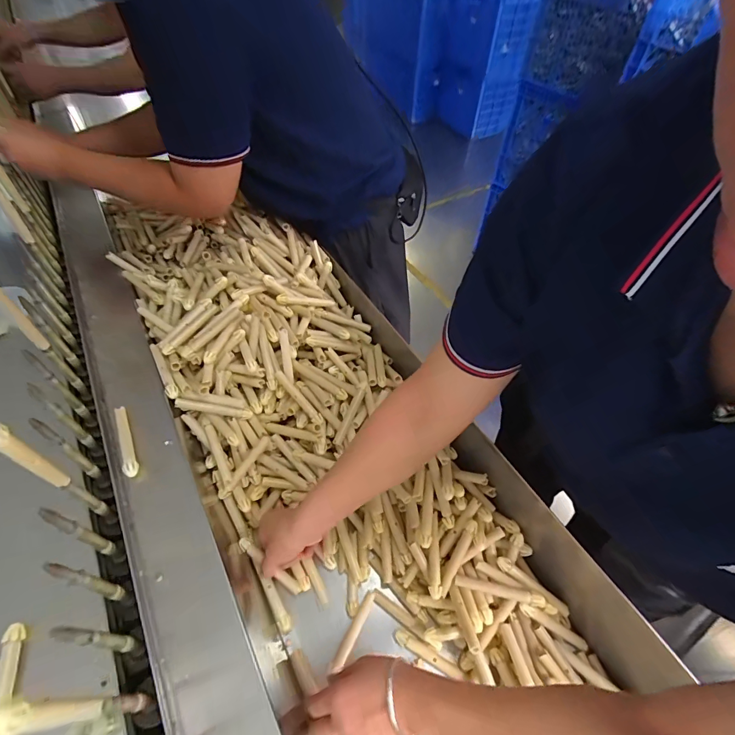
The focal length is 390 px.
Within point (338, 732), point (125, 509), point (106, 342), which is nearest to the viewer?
point (338, 732)

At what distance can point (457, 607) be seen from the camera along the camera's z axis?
0.515 meters

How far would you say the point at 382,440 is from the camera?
0.413 m

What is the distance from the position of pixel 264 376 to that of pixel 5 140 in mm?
542

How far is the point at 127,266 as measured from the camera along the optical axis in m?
0.728

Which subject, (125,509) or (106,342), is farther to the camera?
(106,342)

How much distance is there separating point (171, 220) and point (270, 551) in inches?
29.53

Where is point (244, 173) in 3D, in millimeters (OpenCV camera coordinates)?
(-201, -318, 636)

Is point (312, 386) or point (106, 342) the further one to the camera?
point (106, 342)

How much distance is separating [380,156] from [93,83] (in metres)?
0.791

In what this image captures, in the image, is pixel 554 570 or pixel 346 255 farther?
pixel 346 255

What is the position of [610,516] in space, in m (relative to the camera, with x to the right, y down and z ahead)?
(0.198, 0.121, 0.315)

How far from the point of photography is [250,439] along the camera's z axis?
23.68 inches

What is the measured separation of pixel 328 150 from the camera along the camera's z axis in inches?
28.62

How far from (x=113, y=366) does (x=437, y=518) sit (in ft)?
2.706

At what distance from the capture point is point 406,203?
32.55 inches

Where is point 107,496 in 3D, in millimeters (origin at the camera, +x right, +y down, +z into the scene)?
(-334, 166, 498)

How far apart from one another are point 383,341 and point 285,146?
0.374m

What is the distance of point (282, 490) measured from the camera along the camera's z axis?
612 millimetres

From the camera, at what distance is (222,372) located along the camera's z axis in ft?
2.020

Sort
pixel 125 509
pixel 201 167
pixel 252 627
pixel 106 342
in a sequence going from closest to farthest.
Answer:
pixel 125 509
pixel 252 627
pixel 201 167
pixel 106 342

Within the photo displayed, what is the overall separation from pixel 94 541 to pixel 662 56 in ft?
5.261

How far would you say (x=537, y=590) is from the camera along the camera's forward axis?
0.513 metres
